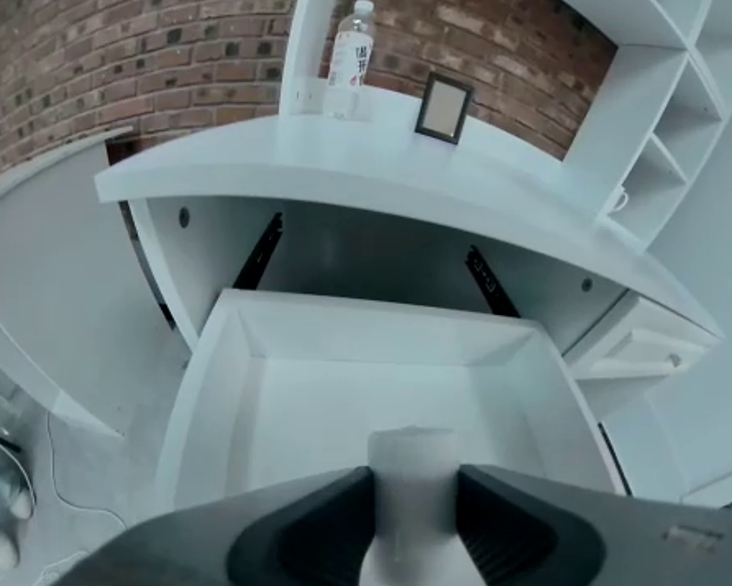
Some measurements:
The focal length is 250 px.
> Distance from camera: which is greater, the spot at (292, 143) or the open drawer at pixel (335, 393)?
the open drawer at pixel (335, 393)
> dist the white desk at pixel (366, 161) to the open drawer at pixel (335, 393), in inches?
7.8 inches
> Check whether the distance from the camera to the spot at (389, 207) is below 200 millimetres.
yep
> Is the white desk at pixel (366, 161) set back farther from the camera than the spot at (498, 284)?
nope
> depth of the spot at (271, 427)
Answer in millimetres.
191 millimetres
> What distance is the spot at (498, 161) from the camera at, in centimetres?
48.3 centimetres
